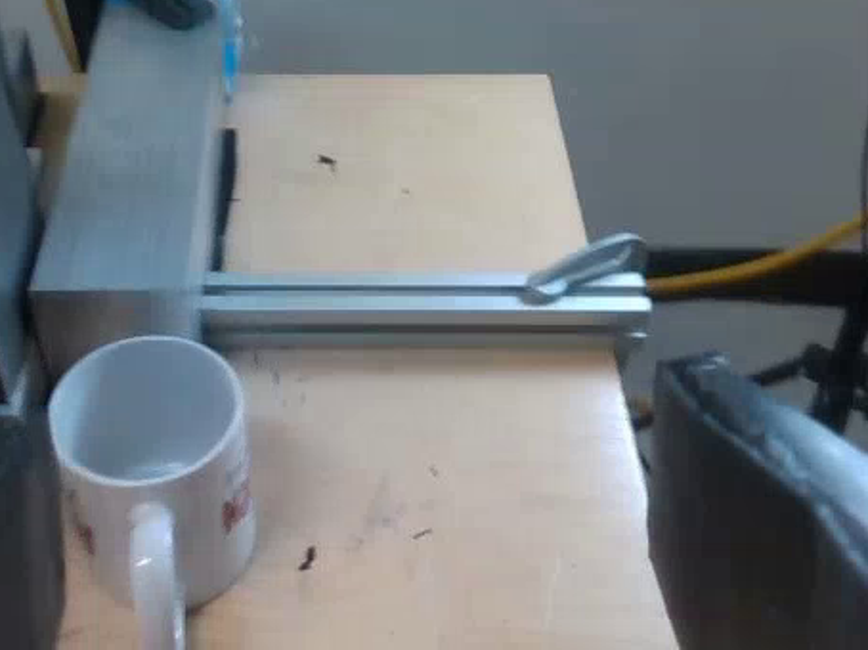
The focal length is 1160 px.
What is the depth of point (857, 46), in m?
1.471
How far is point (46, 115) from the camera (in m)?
0.802
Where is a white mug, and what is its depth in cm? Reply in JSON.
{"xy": [146, 415], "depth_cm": 54.0}
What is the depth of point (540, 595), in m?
0.526
